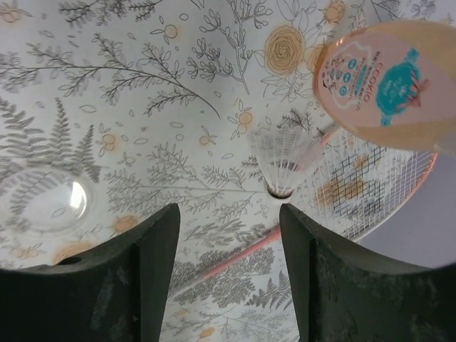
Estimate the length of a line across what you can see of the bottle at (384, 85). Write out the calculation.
Real size ≈ 9.1 cm
Endpoints: (384, 23), (384, 146)
Size in pixels = 146 - 23 = 123 px
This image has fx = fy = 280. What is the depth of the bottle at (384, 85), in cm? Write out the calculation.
Depth = focal length * real size / size in pixels = 280 * 9.1 / 123 = 20.7 cm
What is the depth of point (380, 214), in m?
0.400
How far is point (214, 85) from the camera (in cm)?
23.0
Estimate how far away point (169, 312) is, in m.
0.335
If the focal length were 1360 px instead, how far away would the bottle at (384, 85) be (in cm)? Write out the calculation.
Depth = focal length * real size / size in pixels = 1360 * 9.1 / 123 = 100.6 cm
